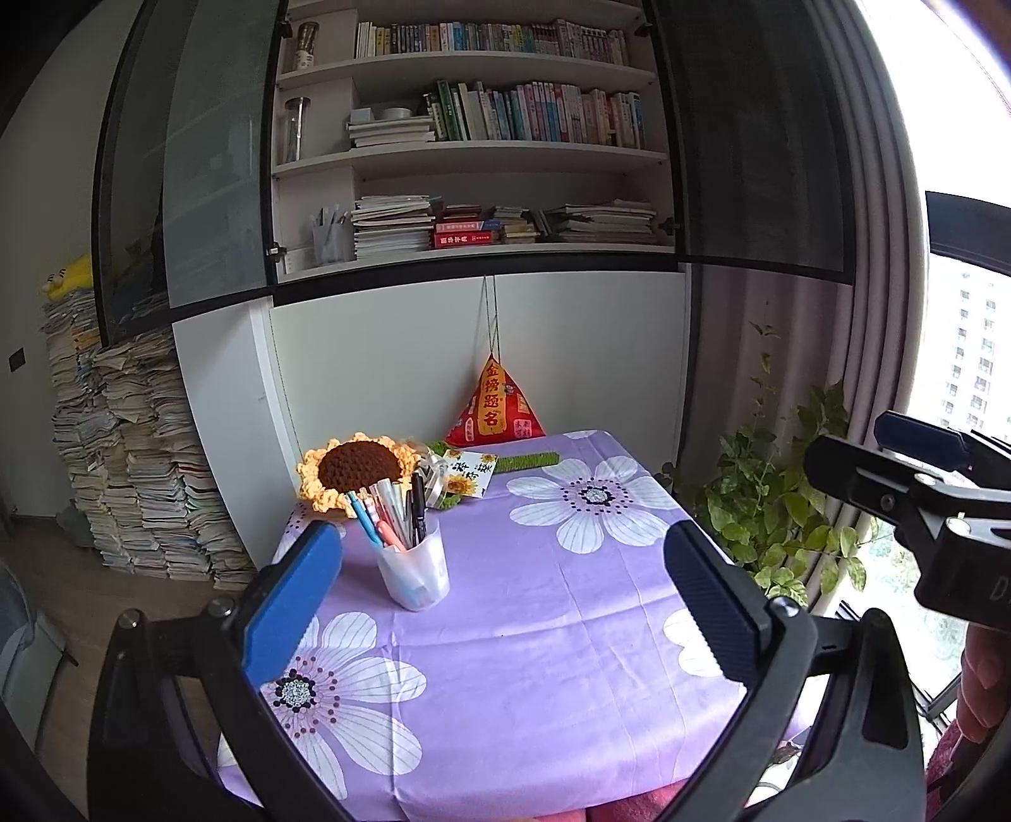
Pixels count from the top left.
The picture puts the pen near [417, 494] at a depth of 15.3 in.
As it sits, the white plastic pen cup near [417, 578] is 3.4 in tall.
